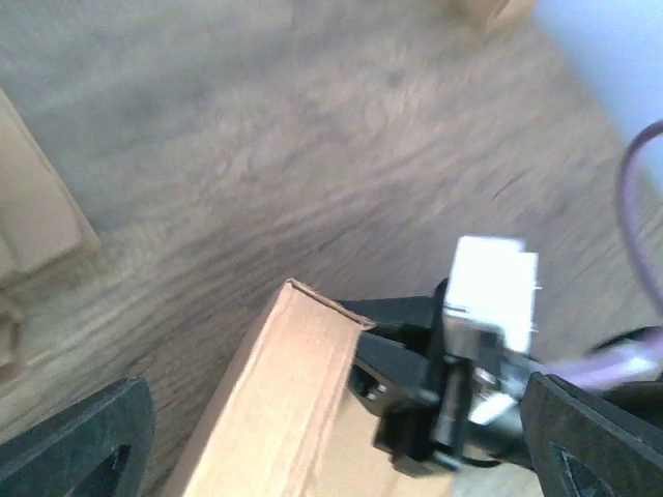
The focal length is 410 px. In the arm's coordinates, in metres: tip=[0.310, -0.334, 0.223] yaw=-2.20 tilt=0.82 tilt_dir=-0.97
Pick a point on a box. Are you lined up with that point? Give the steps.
Box: at (272, 435)
Going straight down, the gripper lands at: (268, 395)
Gap right in the picture ≈ 0.002 m
Gap up in the picture ≈ -0.017 m
Picture right, in the arm's axes = (cos(yaw), sin(yaw)) = (cos(-2.20), sin(-2.20)) = (-0.589, -0.808)
Picture up, in the arm's axes = (-sin(yaw), cos(yaw)) = (0.808, -0.589)
Move = gap right × picture right + gap up × picture up = 0.002 × (-0.589, -0.808) + (-0.017) × (0.808, -0.589) = (-0.015, 0.008) m
Target = tip + move = (0.310, -0.334) + (-0.015, 0.008) = (0.295, -0.326) m
Distance to move = √((-0.015)² + 0.008²) = 0.017 m
Lined up (within 0.02 m)? 0.017 < 0.02, so yes
